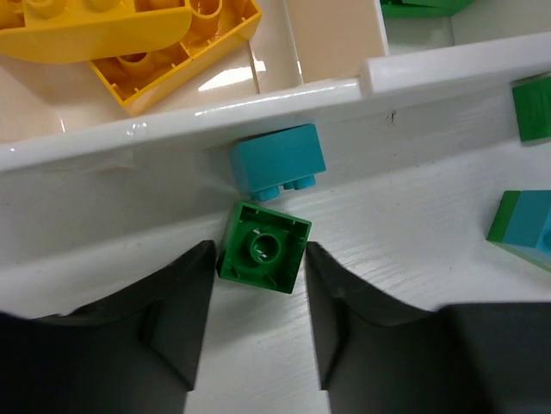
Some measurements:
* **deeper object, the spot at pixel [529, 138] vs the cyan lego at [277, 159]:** The spot at pixel [529, 138].
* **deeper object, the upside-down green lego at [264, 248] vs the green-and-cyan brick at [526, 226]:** The green-and-cyan brick.
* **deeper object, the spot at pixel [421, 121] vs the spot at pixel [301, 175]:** The spot at pixel [421, 121].
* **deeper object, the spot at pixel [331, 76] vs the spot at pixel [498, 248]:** The spot at pixel [498, 248].
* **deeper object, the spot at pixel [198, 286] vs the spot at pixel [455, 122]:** The spot at pixel [455, 122].
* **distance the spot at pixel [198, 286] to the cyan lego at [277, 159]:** 5.5 cm.
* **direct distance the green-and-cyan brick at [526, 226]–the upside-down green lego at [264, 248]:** 13.8 cm.
